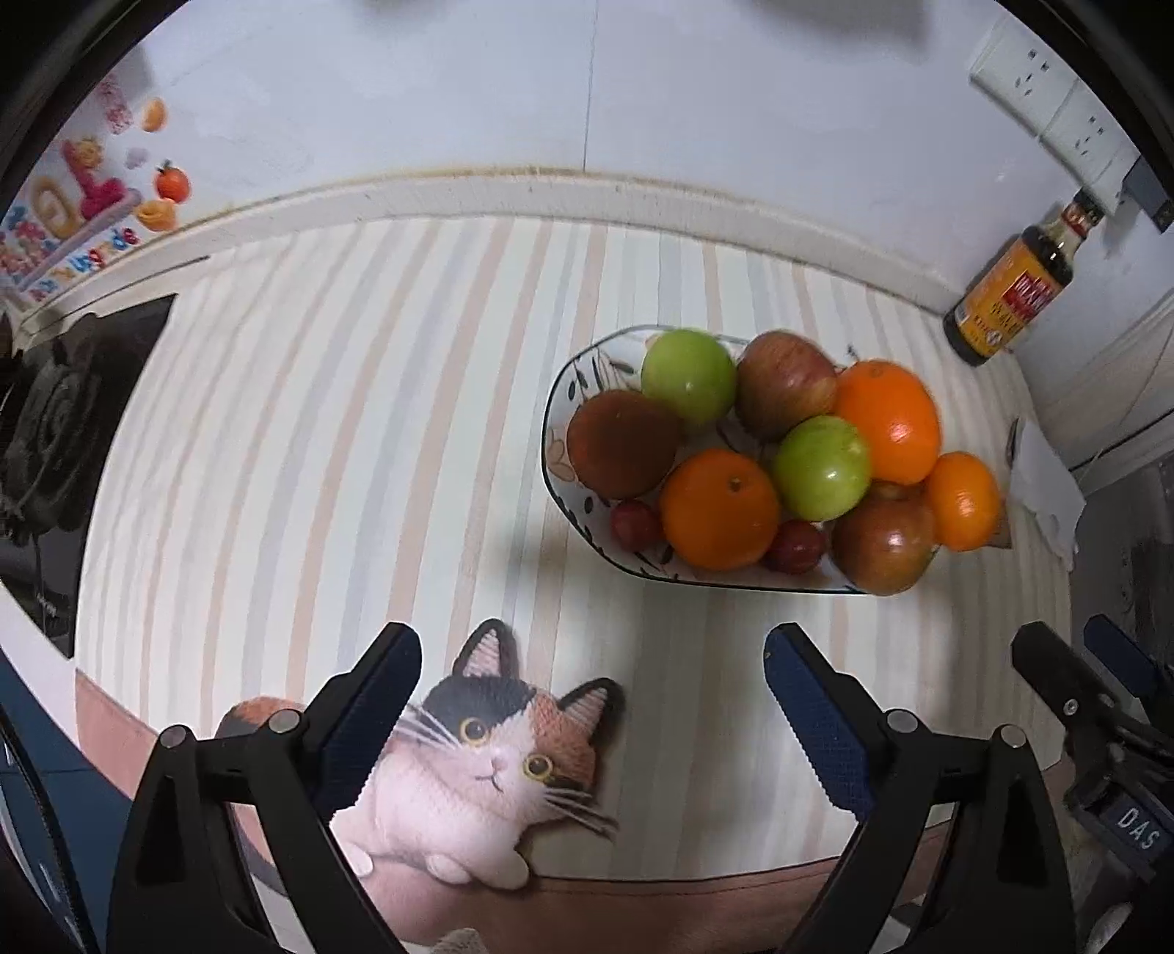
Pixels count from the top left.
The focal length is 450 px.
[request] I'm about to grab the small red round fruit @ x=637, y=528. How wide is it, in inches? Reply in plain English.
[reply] The breadth of the small red round fruit @ x=637, y=528 is about 0.9in.
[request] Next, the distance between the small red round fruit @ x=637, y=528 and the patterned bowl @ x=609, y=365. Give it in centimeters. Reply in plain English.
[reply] Taking depth into account, the small red round fruit @ x=637, y=528 and the patterned bowl @ x=609, y=365 are 10.4cm apart.
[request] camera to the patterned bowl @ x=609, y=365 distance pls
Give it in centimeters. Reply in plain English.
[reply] The distance between the lens and the patterned bowl @ x=609, y=365 is 26.1cm.
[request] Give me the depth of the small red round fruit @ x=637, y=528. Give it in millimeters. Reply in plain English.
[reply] Relative to the camera, the small red round fruit @ x=637, y=528 sits at a depth of 218mm.
